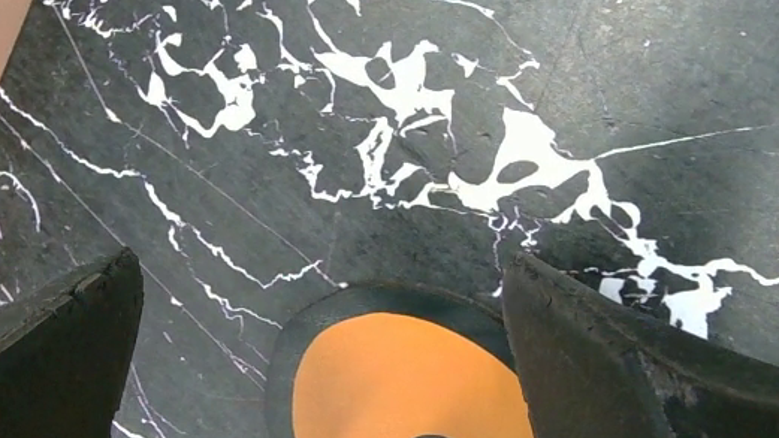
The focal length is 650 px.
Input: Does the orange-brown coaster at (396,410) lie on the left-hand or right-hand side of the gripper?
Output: Right
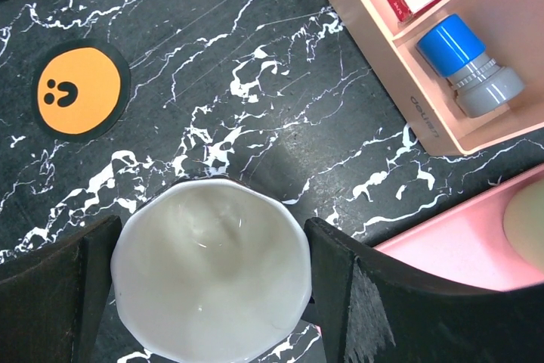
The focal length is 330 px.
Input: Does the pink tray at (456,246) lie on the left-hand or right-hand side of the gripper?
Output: Right
